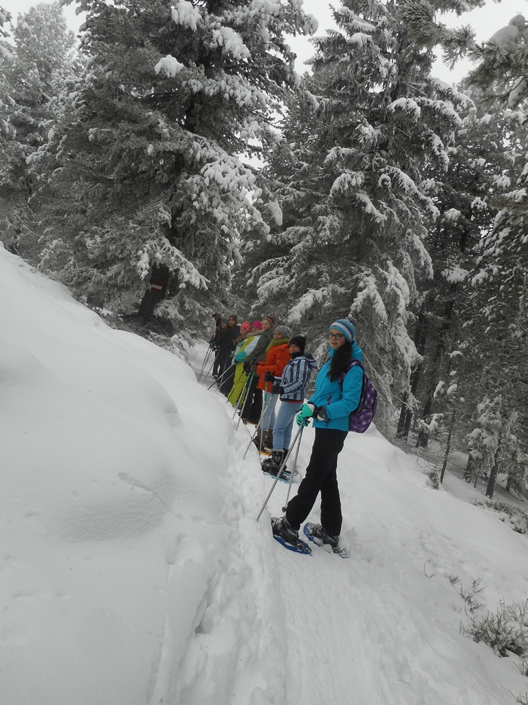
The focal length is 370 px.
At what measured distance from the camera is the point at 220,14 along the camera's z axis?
931cm

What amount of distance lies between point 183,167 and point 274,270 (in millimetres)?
4806

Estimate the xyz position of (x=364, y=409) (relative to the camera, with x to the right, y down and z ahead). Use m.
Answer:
(0.99, 0.56, 3.63)

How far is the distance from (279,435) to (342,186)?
26.1 feet

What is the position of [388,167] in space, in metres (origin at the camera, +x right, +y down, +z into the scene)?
(3.64, -5.42, 10.76)

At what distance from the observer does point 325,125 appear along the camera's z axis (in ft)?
37.8

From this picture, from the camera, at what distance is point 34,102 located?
1856 cm

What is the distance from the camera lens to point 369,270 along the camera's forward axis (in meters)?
11.1

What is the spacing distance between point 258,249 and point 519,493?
16.7 meters

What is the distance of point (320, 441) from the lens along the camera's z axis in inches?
145

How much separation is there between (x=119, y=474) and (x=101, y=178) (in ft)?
30.8

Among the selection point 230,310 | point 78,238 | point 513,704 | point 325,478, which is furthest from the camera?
point 230,310

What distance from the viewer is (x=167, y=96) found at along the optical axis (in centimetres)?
974

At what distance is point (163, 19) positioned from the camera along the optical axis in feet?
28.4

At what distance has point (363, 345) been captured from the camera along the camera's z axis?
11500 mm

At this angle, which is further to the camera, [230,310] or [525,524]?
[230,310]

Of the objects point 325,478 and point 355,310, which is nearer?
point 325,478

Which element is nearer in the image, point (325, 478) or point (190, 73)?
point (325, 478)

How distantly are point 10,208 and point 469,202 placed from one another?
20.9m

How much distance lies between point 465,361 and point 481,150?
8.65 metres

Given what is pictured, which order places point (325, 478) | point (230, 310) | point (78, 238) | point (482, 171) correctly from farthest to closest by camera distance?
point (482, 171)
point (230, 310)
point (78, 238)
point (325, 478)

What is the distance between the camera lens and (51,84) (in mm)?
18719

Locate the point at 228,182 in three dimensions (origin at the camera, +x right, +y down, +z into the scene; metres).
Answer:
(-0.78, -3.73, 8.06)
